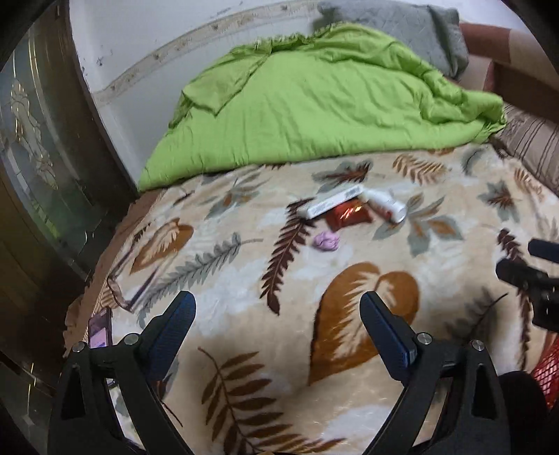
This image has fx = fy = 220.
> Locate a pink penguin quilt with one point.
I can't tell, because I don't see any pink penguin quilt.
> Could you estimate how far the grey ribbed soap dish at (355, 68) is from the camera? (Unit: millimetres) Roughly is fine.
I'd need a view that shows the grey ribbed soap dish, and this one doesn't.
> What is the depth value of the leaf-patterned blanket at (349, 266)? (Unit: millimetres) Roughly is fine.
269 mm
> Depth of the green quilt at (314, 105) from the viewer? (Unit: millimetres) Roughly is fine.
518 mm
